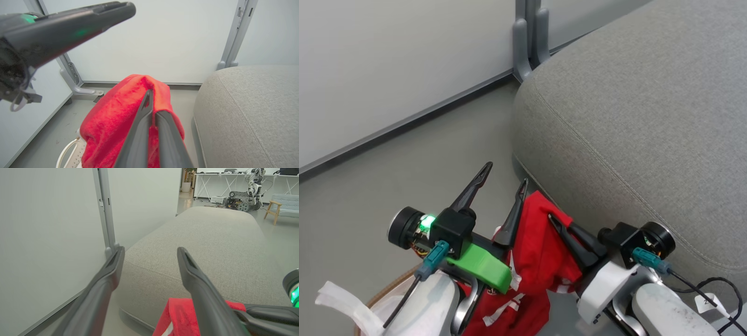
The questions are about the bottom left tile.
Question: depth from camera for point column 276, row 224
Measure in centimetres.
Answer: 191.8 centimetres

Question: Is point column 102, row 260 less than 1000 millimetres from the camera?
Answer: yes

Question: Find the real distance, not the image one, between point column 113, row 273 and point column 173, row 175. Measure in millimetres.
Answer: 1327 millimetres

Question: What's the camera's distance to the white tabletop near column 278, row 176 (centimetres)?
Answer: 252.1 centimetres

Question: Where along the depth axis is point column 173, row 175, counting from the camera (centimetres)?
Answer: 116.7 centimetres

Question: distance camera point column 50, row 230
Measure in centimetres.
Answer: 46.8 centimetres

